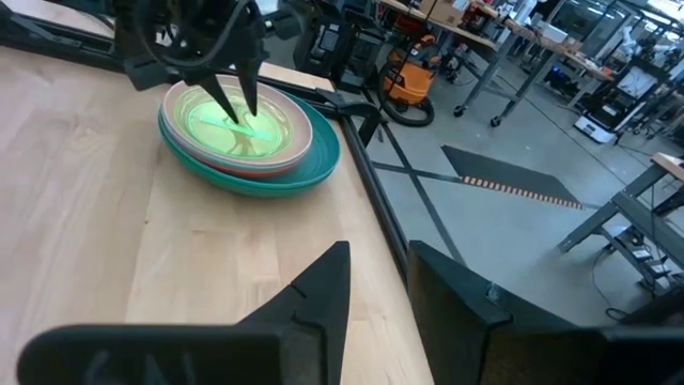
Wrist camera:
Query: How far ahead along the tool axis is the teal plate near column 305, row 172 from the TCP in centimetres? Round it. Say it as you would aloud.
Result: Thirty-seven centimetres.
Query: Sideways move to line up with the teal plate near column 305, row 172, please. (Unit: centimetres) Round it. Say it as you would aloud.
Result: Left by six centimetres.
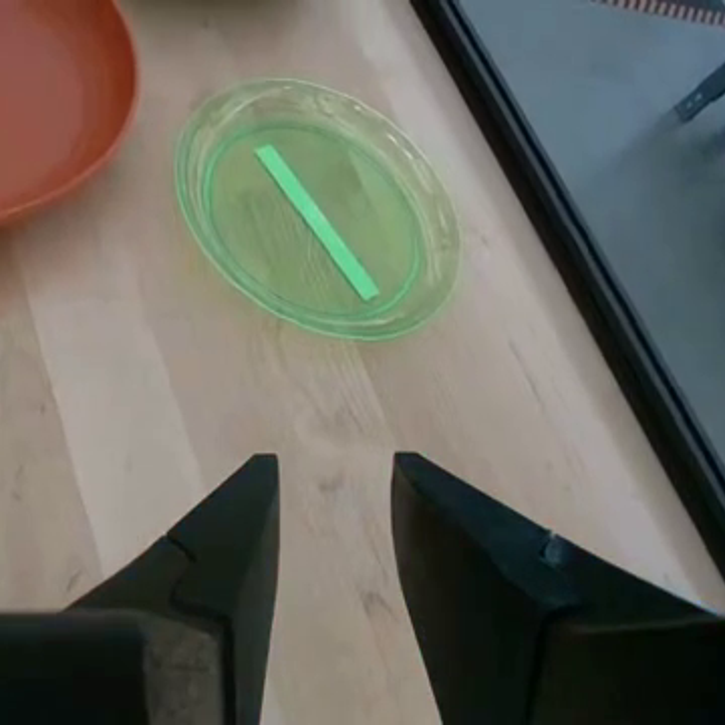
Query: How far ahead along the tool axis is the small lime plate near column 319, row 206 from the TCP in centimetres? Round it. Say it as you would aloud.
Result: Twenty-five centimetres.
